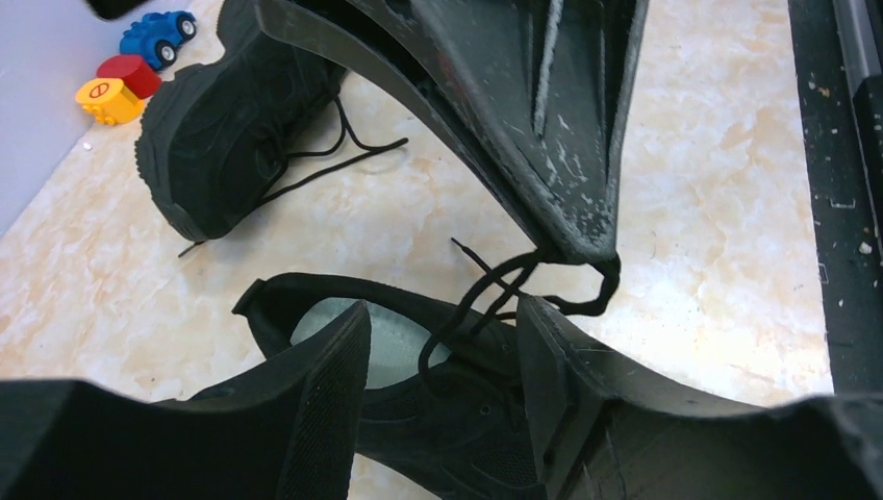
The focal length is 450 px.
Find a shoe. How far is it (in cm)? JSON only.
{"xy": [443, 426], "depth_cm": 19.4}
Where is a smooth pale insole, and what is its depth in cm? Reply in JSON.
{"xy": [400, 338], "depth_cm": 20.4}
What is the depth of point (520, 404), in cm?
19.0
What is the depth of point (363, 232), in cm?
35.6
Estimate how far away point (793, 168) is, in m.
0.304
